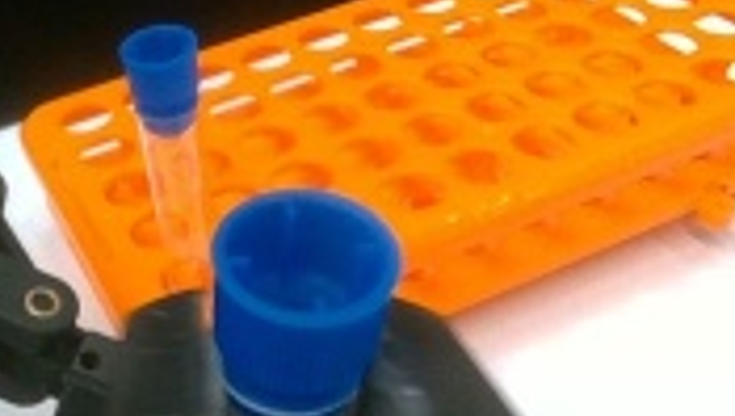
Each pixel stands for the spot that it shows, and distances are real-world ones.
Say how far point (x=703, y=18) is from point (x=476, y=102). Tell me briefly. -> It's about 9.2 cm.
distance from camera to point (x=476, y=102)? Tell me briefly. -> Maybe 30.4 cm.
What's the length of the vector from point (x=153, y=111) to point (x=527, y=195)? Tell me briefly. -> 11.5 cm or so.
